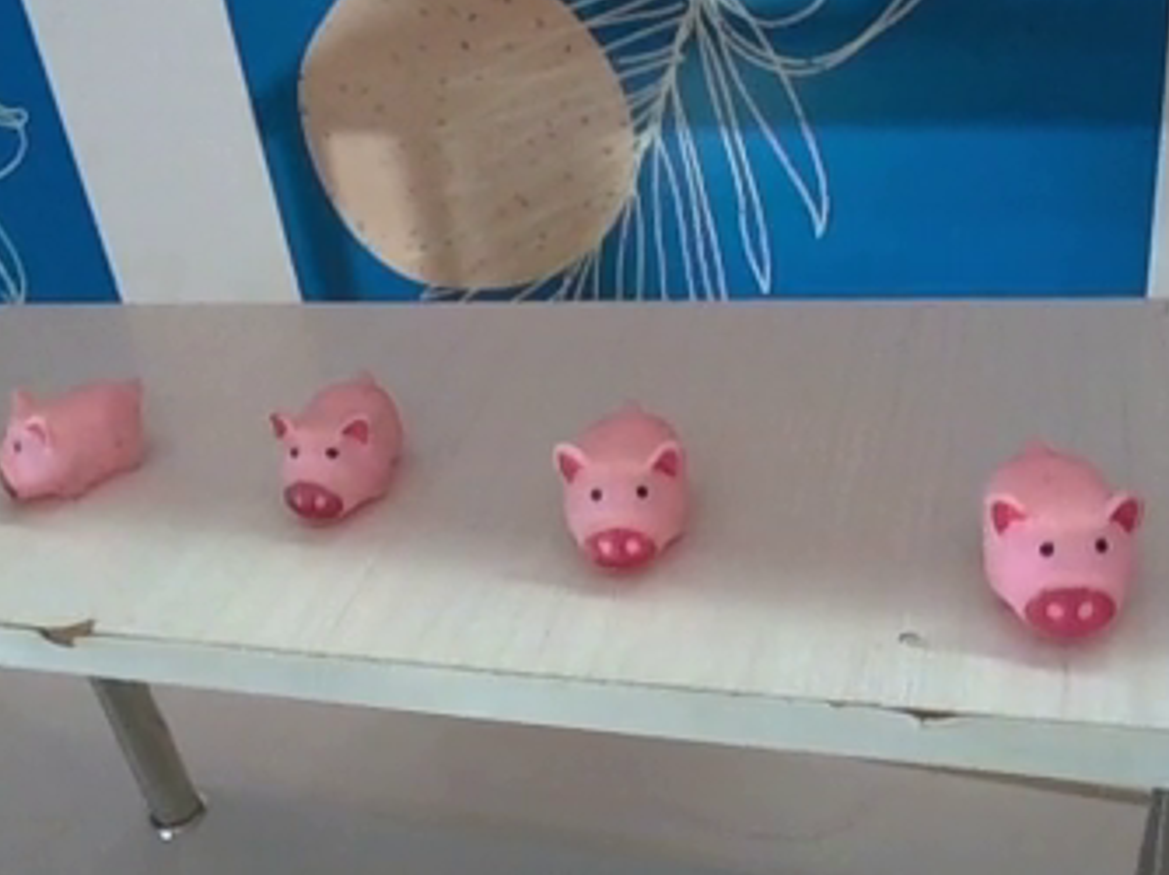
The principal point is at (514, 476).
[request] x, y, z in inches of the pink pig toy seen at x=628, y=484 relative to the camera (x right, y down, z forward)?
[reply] 1.1, 0.1, 13.3
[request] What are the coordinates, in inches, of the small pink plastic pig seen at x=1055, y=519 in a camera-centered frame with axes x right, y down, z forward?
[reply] 4.6, 0.4, 11.6
